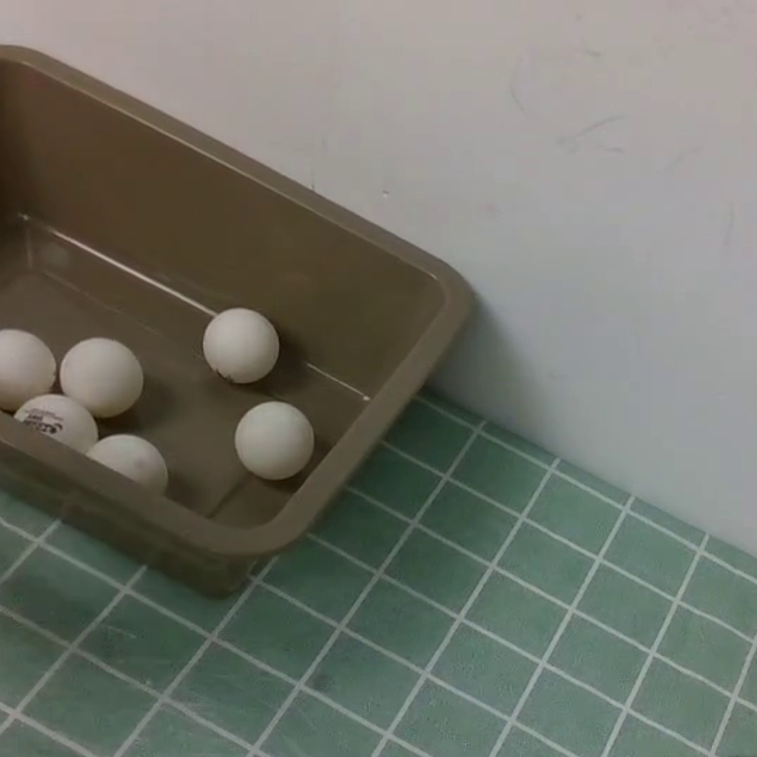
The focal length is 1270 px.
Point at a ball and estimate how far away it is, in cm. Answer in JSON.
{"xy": [276, 439], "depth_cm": 63.0}
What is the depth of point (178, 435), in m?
0.666
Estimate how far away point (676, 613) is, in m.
0.685
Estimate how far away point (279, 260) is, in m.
0.685
